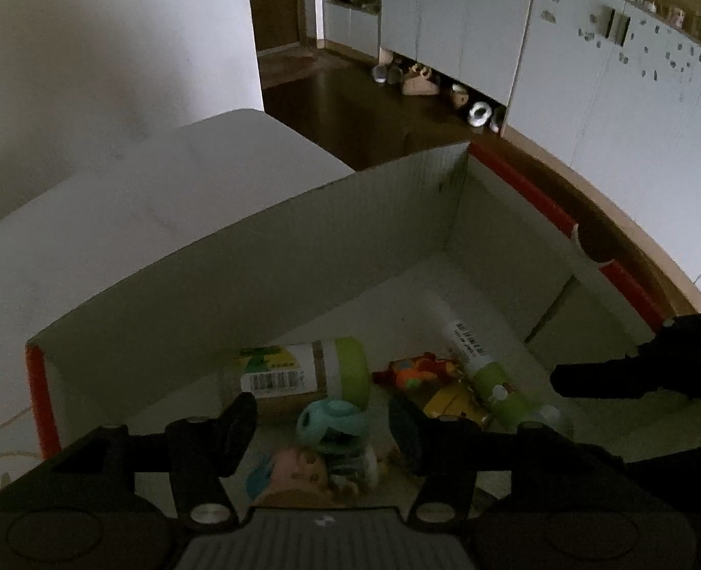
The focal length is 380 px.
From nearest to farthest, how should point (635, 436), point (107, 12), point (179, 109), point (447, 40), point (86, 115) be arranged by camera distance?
point (635, 436)
point (107, 12)
point (86, 115)
point (179, 109)
point (447, 40)

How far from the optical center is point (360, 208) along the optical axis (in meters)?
0.211

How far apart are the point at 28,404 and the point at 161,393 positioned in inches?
5.19

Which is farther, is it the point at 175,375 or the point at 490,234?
the point at 490,234

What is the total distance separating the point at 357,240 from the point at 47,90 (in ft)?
3.377

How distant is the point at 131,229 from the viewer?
31.7 centimetres

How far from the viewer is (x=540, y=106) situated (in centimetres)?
150.9

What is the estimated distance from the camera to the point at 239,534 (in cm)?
5.0

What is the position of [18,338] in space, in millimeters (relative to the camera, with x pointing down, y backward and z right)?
(43, -241, -292)

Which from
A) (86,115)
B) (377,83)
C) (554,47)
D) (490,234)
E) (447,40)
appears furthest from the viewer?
(377,83)

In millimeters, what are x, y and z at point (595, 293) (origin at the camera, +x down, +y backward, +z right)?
(3, -178, 134)

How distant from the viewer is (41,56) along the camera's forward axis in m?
0.594

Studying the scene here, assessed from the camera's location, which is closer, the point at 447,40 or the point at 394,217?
the point at 394,217

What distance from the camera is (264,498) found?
14.6cm

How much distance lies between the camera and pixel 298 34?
2.528 meters

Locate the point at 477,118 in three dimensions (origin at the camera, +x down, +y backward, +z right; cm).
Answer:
(-88.7, -182.8, 68.4)

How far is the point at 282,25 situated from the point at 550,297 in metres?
2.999

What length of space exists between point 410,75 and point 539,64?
2.766ft

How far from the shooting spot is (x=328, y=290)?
9.82 inches

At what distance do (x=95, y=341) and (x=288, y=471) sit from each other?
4.60 inches

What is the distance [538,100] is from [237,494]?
1.906m

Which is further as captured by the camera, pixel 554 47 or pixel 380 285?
pixel 554 47

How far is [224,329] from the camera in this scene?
0.213 metres
